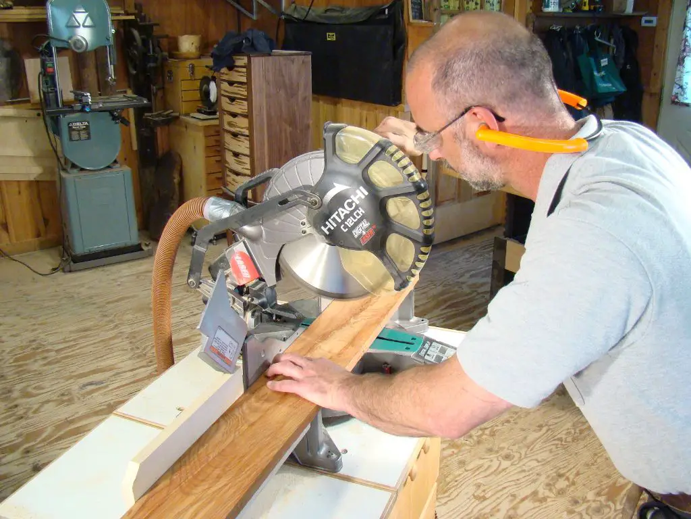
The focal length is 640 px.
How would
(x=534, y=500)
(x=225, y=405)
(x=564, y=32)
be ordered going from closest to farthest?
1. (x=225, y=405)
2. (x=534, y=500)
3. (x=564, y=32)

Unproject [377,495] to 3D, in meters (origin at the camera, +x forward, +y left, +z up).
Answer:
(1.27, -0.06, -0.47)

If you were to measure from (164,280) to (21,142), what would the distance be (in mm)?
3120

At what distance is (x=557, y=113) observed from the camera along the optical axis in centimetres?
109

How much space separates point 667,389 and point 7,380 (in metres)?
2.73

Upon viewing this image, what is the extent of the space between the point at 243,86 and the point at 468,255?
73.2 inches

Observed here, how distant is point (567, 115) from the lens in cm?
111

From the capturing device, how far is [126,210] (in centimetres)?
404

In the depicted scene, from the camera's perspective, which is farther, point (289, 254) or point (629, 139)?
point (289, 254)

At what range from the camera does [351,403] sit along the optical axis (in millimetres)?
1155

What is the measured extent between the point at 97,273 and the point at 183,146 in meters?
1.16

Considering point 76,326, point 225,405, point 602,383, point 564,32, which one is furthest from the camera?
point 564,32

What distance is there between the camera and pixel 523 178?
3.72ft

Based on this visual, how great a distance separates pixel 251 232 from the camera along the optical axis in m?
1.21

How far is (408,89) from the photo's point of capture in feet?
4.01

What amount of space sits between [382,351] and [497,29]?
0.81 metres

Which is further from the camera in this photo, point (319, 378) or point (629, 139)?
point (319, 378)

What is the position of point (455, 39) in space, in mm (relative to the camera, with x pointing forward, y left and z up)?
(1112, -192, 384)

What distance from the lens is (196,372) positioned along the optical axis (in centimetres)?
166

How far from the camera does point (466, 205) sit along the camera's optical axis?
468 cm

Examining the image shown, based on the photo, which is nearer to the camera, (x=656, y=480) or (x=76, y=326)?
(x=656, y=480)

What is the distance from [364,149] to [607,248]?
0.43 metres

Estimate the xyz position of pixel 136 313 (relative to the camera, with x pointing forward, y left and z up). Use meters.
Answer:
(3.42, 1.12, -0.29)
